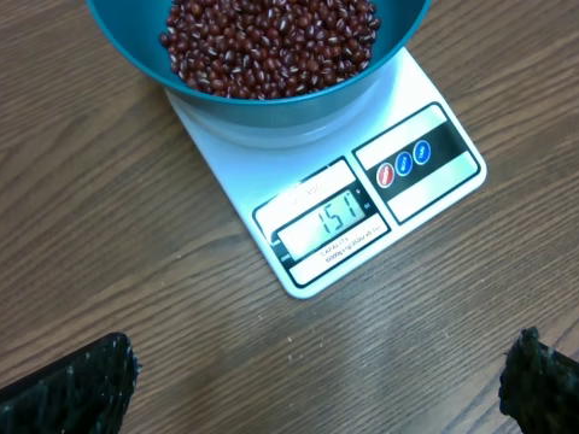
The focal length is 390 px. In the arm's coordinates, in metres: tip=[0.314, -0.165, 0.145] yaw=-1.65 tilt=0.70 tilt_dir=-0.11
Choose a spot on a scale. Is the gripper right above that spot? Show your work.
Scale: at (422, 94)
Spot straight below the gripper: (317, 332)
Offset right in the image: about 0.065 m
Offset up in the image: about 0.152 m
Image right, in the arm's axes = (cos(yaw), sin(yaw)) = (cos(-1.65), sin(-1.65)) = (-0.079, -0.997)
Image up, in the arm's axes = (-sin(yaw), cos(yaw)) = (0.997, -0.079)
Move = offset right * image right + offset up * image up = 0.065 * (-0.079, -0.997) + 0.152 * (0.997, -0.079) = (0.146, -0.077) m
New position = tip + move = (0.314, -0.165) + (0.146, -0.077) = (0.460, -0.242) m
Distance to move = sqrt(0.146^2 + (-0.077)^2) = 0.165 m
Lined up (within 0.02 m)? 0.165 >= 0.02, so no
